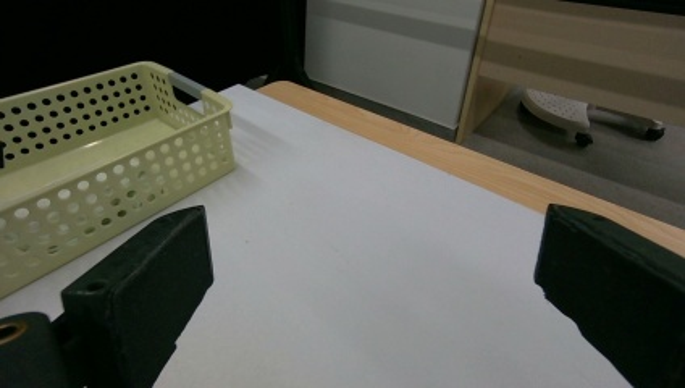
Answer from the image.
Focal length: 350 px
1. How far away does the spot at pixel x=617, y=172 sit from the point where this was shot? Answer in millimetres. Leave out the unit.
1367
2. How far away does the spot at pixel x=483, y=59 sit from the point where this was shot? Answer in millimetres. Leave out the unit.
1309
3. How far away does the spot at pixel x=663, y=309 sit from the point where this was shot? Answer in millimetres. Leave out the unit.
61
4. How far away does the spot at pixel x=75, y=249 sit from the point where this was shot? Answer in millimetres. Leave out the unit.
318
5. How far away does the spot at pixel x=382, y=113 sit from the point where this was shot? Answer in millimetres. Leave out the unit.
1695
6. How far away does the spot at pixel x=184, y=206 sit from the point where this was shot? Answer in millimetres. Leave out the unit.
377
